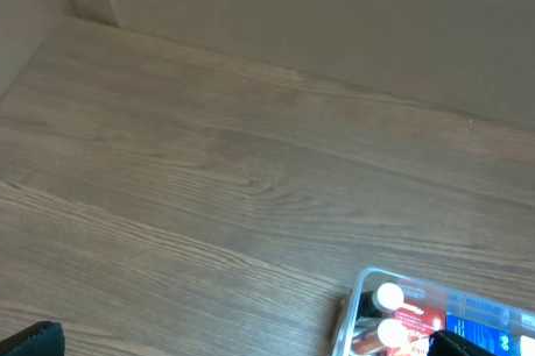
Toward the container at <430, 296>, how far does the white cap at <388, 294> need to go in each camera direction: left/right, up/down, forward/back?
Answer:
Right: 7.0 centimeters, down: 1.2 centimeters, forward: 4.5 centimeters
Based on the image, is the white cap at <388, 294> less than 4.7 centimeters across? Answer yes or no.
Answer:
Yes
